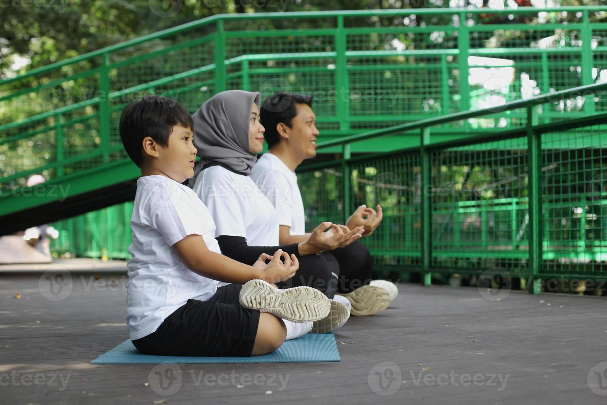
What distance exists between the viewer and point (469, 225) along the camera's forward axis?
723 centimetres

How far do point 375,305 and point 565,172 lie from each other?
2.31m

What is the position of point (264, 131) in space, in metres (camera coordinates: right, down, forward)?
(-0.25, -0.46, 4.30)

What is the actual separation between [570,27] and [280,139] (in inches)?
245

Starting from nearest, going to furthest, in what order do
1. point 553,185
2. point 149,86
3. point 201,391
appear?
1. point 201,391
2. point 553,185
3. point 149,86

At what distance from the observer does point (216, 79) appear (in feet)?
31.2

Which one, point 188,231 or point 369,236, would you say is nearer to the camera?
point 188,231

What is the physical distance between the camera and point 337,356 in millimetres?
3039

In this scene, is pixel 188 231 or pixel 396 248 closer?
pixel 188 231

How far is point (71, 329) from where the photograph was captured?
171 inches

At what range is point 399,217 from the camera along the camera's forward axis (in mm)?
8312

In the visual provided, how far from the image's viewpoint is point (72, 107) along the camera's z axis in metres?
9.57

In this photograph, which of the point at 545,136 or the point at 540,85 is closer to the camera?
the point at 545,136

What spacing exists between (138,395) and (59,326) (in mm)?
2411

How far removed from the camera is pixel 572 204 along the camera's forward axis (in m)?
5.78

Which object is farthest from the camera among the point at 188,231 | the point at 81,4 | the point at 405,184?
the point at 81,4

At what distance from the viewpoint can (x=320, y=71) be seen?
30.8 feet

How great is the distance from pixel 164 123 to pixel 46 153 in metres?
7.29

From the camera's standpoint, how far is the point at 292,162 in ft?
15.5

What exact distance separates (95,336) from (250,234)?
3.76 feet

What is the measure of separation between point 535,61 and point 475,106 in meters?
0.99

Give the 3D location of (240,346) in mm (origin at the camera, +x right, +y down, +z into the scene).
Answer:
(-282, 651, 3016)

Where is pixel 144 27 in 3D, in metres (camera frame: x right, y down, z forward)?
(-4.43, -4.87, 18.62)
